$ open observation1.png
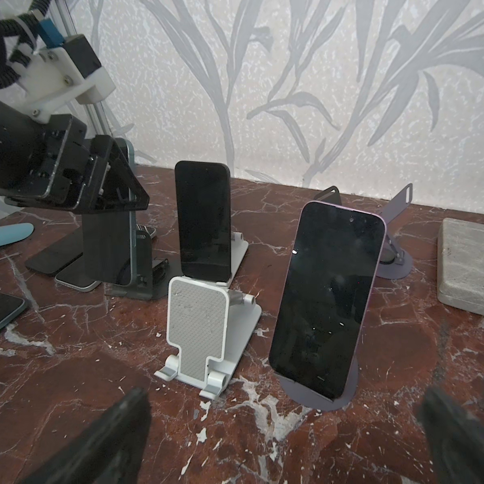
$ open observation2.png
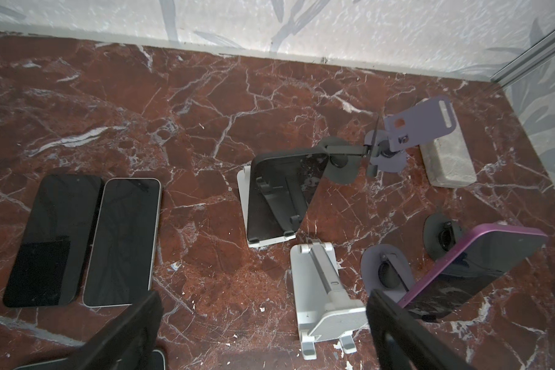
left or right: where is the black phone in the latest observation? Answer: left
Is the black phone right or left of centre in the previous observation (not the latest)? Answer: right
